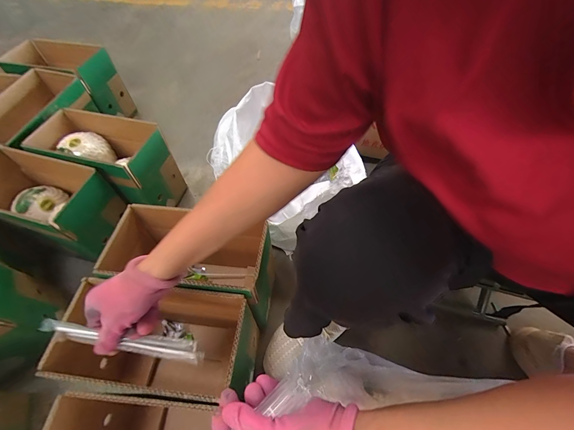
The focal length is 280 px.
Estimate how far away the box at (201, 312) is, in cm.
51.0
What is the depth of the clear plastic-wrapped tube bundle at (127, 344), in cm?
36.1
